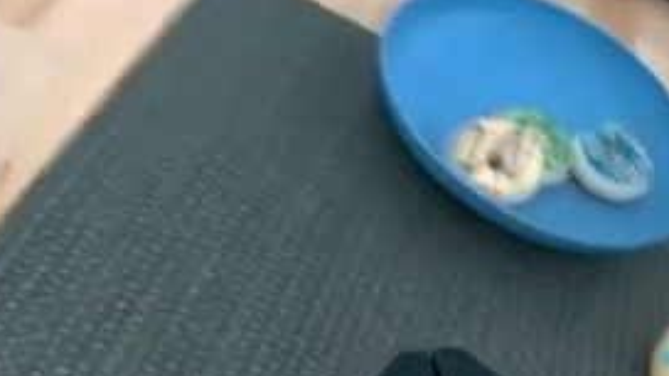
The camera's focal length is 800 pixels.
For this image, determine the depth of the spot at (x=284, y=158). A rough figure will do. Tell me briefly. Somewhere near 40 centimeters.
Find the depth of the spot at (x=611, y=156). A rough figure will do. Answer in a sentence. I'd estimate 45 centimeters.
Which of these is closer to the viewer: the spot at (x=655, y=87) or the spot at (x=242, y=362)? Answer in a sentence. The closer one is the spot at (x=242, y=362).
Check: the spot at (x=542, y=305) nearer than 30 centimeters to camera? no
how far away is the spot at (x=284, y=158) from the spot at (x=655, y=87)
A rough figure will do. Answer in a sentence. I'd say 25 centimeters.
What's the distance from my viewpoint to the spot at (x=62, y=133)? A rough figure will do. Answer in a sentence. It's about 37 centimeters away.
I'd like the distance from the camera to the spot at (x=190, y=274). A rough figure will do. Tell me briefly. 34 centimeters or so.
